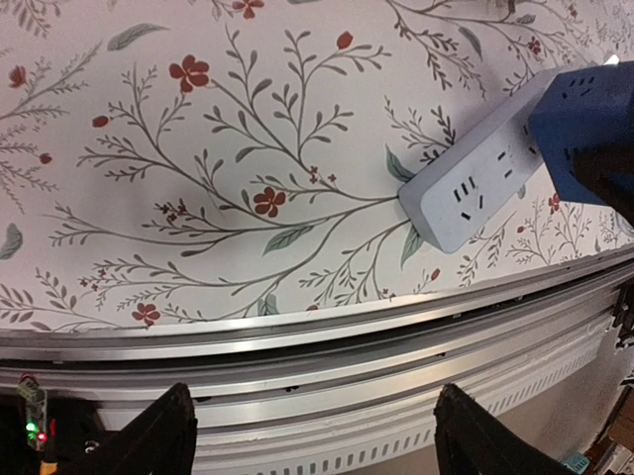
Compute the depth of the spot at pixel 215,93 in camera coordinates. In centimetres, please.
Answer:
15.1
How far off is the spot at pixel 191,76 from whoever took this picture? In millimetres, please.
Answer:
146
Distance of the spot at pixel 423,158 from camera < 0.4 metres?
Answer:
yes
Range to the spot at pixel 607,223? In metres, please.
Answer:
0.280
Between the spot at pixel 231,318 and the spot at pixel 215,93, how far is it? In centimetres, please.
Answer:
12.1
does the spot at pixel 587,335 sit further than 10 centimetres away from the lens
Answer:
yes
